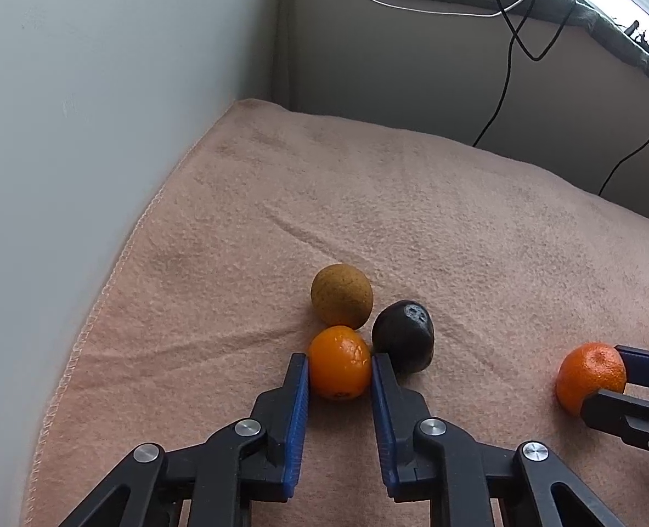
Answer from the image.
The spot at x=154, y=156 and the spot at x=376, y=349: which is further from the camera?
The spot at x=154, y=156
Say the depth of the spot at x=260, y=238. Round it.
Around 16 cm
Find the distance between the spot at x=154, y=156 and the spot at x=260, y=238. Round it.
Around 7 cm
Pick the farther one: the spot at x=534, y=104 or the spot at x=502, y=270.
The spot at x=534, y=104
